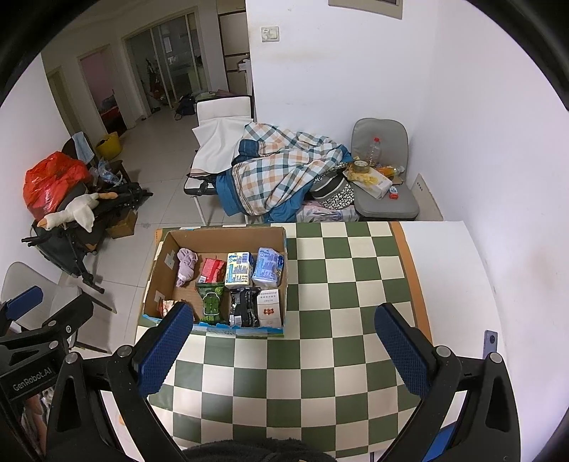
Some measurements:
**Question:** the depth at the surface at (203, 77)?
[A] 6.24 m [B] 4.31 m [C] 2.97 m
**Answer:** [C]

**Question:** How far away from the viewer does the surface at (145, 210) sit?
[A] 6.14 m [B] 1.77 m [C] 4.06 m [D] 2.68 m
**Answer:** [B]

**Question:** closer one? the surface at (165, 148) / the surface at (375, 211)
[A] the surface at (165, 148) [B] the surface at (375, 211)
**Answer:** [B]

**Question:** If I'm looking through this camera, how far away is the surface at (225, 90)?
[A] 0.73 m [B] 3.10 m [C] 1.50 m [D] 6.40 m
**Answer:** [B]

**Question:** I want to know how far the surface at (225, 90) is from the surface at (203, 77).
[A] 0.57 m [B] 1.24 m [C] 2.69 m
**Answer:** [A]

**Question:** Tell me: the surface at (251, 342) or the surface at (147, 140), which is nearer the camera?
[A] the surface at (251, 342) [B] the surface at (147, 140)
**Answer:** [A]

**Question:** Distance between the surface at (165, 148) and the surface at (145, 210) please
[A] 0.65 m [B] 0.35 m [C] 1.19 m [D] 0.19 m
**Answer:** [C]

